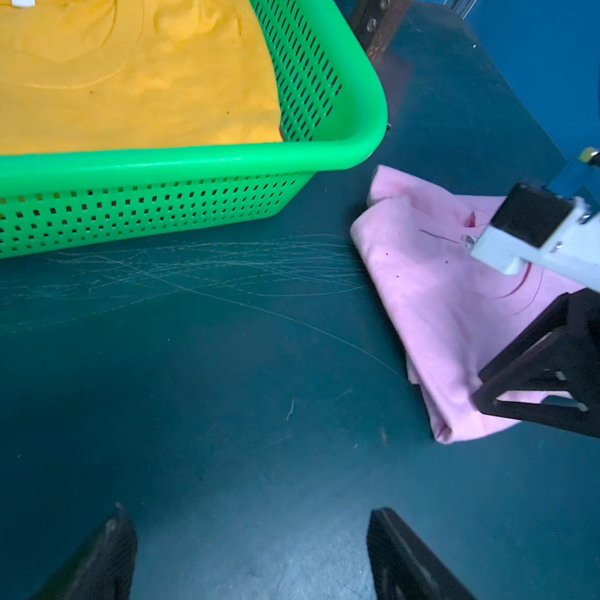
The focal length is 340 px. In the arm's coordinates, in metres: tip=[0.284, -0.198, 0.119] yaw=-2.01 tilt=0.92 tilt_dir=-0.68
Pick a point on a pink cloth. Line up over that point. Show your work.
Pink cloth: at (461, 309)
Going straight down, the gripper lands at: (198, 484)
Gap right in the image ≈ 0.216 m
Gap up in the image ≈ 0.124 m
Image right, in the arm's axes = (cos(yaw), sin(yaw)) = (cos(-2.01), sin(-2.01)) = (-0.425, -0.905)
Image up, in the arm's axes = (-sin(yaw), cos(yaw)) = (0.905, -0.425)
Move = gap right × image right + gap up × image up = 0.216 × (-0.425, -0.905) + 0.124 × (0.905, -0.425) = (0.020, -0.248) m
Target = tip + move = (0.284, -0.198) + (0.020, -0.248) = (0.304, -0.446) m
Length of the move = √(0.020² + (-0.248)²) = 0.249 m
Lined up already (within 0.02 m)? 0.249 ≥ 0.02, so no
